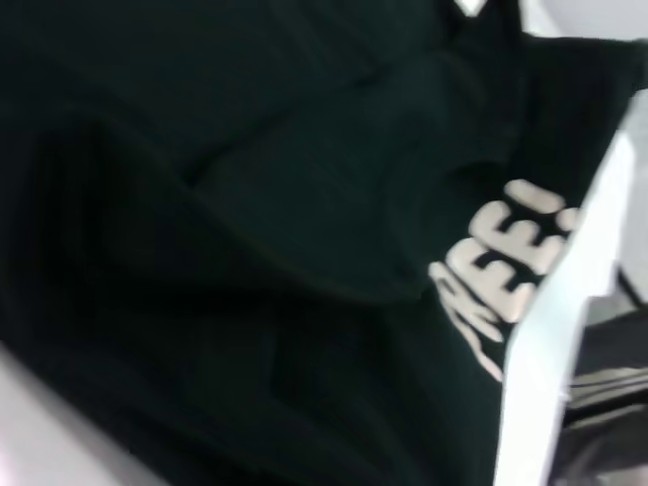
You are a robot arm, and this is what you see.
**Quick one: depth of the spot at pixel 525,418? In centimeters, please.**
Approx. 33.1 centimeters.

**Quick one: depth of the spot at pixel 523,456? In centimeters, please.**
Approx. 31.3 centimeters.

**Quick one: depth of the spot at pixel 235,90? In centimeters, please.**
Approx. 27.6 centimeters.

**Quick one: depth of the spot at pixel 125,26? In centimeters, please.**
Approx. 24.9 centimeters.

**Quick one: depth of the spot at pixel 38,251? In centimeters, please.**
Approx. 18.2 centimeters.

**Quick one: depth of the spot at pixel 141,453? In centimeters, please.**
Approx. 18.3 centimeters.

